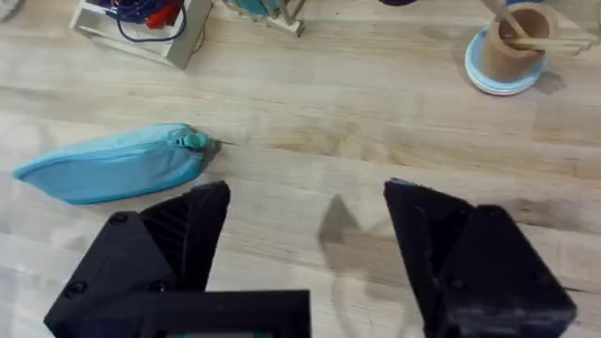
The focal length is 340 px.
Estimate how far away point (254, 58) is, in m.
0.472
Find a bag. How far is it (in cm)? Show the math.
Pixel: (112, 164)
Edges: (34, 186), (220, 142)
Span in pixels = √((220 - 34)² + (186 - 142)²) = 191 px
Physical span ≈ 24.2 cm
Distance from the camera = focal length · physical span / span in pixels = 340 · 24.2 / 191 = 43.1 cm
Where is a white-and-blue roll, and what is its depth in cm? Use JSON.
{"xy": [476, 71], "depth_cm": 38.1}
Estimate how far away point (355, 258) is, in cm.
39.4
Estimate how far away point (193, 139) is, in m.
0.409
